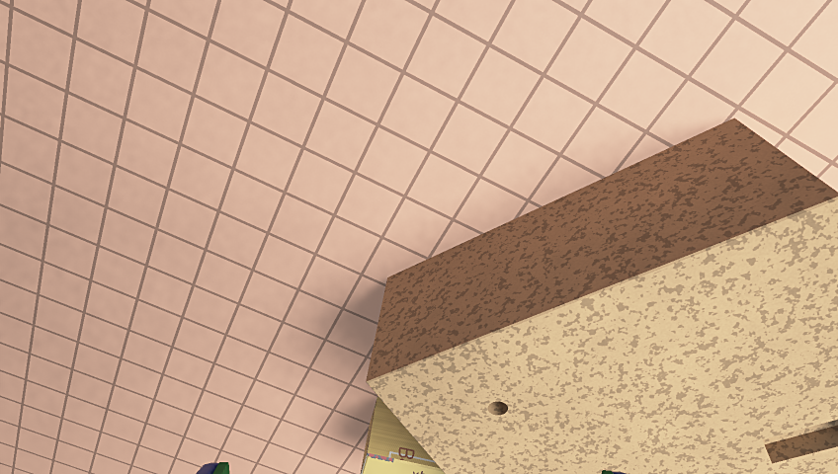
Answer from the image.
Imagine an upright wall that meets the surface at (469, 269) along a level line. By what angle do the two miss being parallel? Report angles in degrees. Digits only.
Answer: 0
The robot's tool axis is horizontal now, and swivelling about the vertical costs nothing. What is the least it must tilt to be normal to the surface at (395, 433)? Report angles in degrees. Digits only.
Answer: 0
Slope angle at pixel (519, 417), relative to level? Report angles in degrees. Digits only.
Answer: 0
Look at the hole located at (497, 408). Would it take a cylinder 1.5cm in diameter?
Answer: No
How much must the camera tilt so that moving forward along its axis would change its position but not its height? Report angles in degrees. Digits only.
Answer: 59
